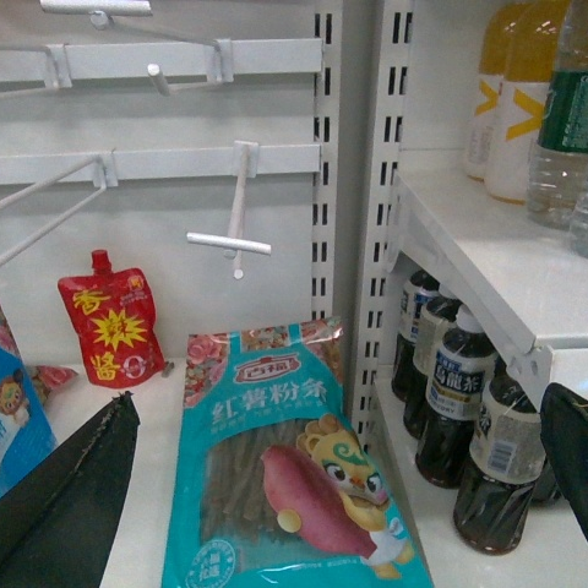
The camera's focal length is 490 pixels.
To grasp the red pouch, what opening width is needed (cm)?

9.4

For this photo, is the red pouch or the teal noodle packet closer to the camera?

teal noodle packet

